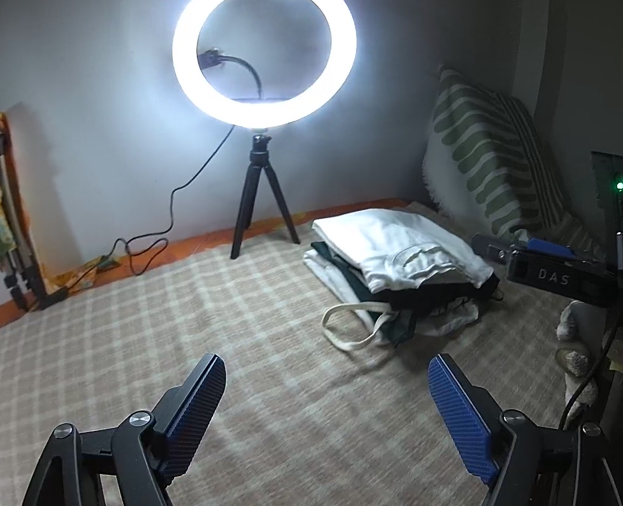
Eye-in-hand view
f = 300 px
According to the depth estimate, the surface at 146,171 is 45.9 cm from the camera.
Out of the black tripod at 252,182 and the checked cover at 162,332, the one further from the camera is the black tripod.
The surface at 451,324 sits 38.5 cm from the camera.
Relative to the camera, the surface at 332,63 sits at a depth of 37.7 cm.
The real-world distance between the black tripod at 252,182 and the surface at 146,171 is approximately 19.5 cm.
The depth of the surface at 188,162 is 49.6 cm.
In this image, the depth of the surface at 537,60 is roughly 75.6 cm.
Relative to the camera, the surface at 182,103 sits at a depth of 43.2 cm.
